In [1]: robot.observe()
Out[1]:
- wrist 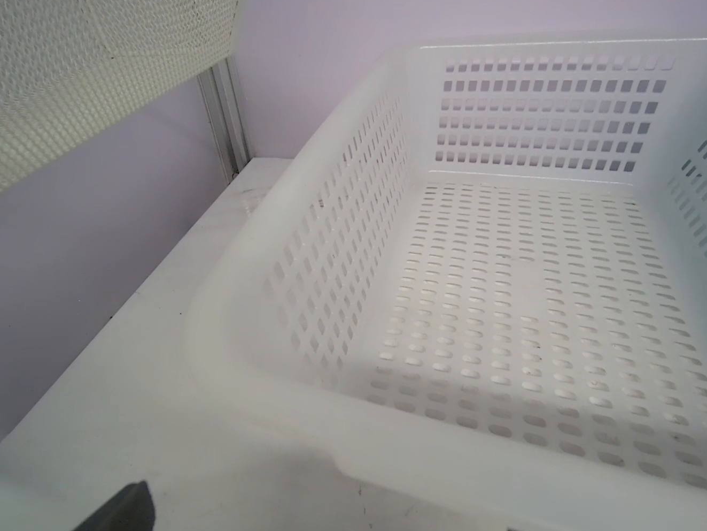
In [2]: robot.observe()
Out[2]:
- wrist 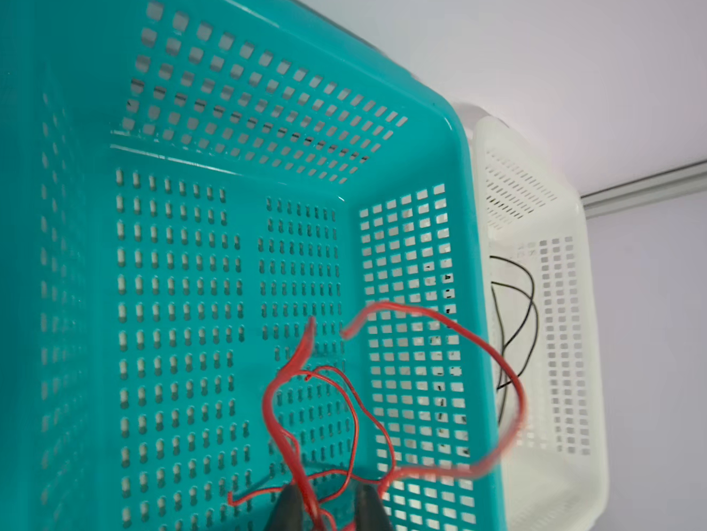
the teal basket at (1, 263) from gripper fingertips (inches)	4
